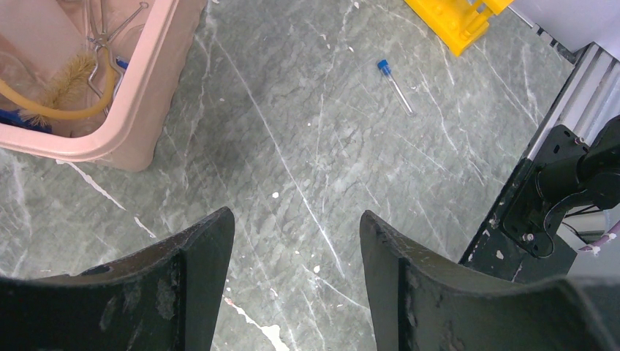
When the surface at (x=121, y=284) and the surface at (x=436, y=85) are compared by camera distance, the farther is the surface at (x=436, y=85).
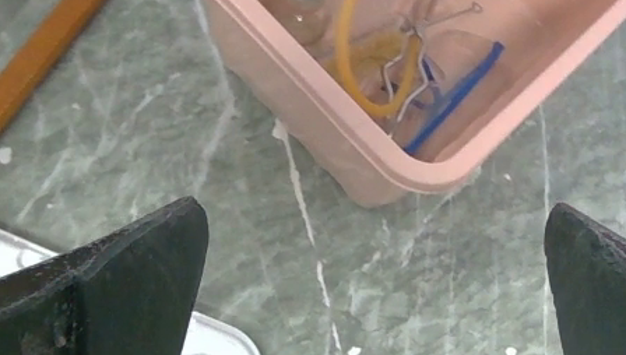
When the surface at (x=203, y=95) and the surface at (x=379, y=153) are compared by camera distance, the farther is the surface at (x=203, y=95).
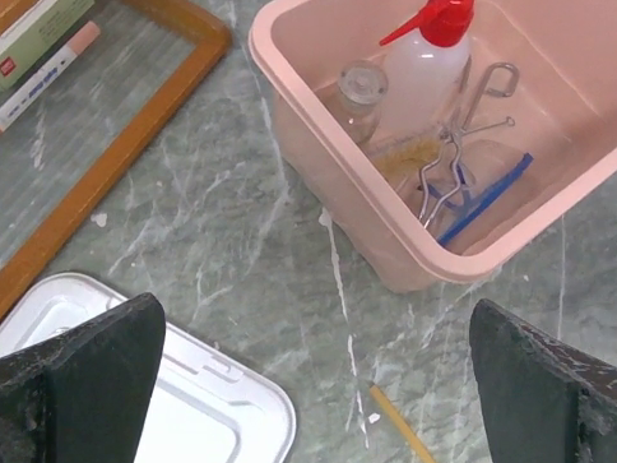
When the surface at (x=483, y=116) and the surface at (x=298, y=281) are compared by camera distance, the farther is the surface at (x=483, y=116).
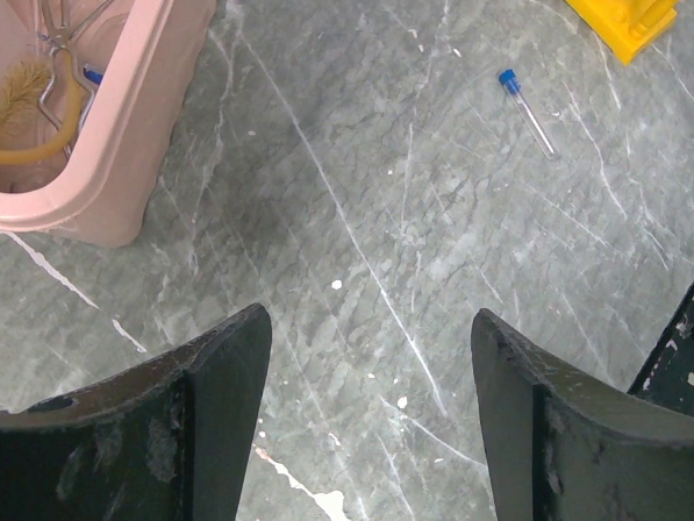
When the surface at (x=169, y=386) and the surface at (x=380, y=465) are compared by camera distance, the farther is the surface at (x=380, y=465).
